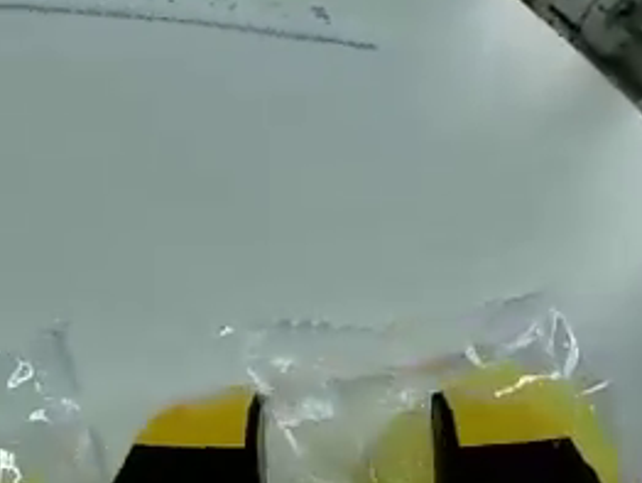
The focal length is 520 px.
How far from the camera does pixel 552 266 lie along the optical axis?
0.912ft

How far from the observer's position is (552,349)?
233 mm

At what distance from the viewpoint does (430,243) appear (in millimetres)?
248

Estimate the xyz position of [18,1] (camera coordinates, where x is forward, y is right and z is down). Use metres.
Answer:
(0.238, -0.177, -0.128)

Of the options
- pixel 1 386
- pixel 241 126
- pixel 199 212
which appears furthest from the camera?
pixel 241 126

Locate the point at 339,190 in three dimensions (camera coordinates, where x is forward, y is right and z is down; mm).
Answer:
(248, 9, -25)

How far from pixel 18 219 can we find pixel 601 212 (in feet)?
1.207

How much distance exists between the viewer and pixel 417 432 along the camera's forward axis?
17.6cm

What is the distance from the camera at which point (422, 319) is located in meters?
0.215

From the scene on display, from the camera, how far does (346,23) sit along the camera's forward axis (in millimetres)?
380

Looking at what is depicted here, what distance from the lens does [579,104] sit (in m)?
0.495

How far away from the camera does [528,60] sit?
1.687 feet

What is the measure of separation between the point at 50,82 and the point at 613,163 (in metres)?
0.452

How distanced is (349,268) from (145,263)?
8.4 cm

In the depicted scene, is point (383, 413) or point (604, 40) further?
point (604, 40)

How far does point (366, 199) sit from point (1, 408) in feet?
0.607

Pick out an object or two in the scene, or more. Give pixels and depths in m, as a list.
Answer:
- white table (172, 155): 0.218 m

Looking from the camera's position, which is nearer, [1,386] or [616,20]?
[1,386]
